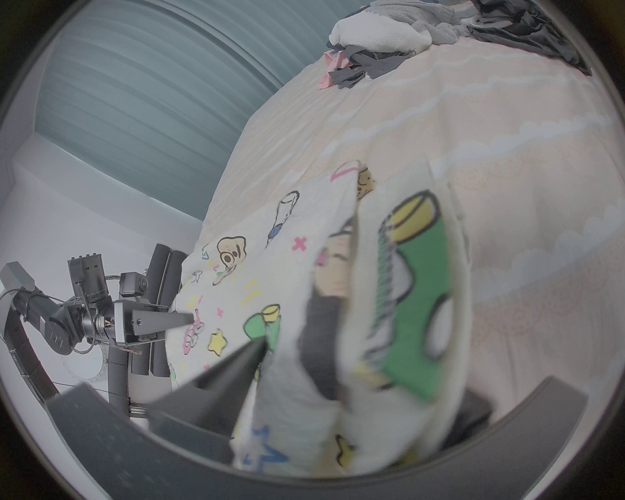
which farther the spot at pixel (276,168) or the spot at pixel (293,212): the spot at pixel (276,168)
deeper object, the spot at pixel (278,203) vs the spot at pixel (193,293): the spot at pixel (193,293)
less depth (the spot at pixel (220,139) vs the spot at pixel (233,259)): the spot at pixel (233,259)
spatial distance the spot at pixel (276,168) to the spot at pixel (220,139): 140.6 centimetres
